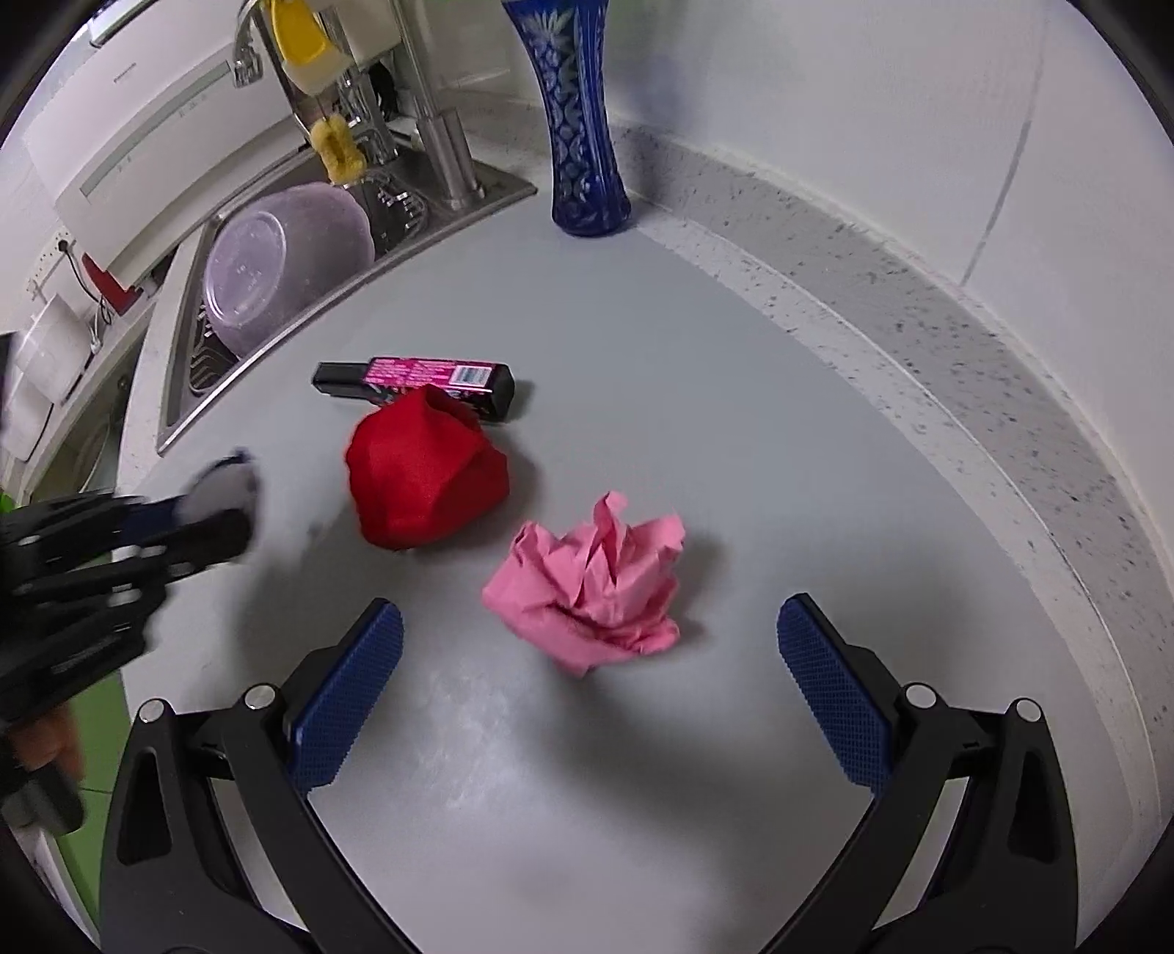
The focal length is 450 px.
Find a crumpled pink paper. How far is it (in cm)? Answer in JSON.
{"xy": [595, 588], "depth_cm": 12.5}
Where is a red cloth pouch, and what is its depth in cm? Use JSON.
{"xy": [426, 470], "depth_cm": 15.4}
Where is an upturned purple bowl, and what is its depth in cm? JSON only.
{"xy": [287, 265], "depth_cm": 29.0}
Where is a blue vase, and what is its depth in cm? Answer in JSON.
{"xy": [580, 118], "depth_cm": 20.6}
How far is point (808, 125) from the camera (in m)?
0.159
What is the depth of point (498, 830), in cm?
13.2
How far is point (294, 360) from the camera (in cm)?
26.9
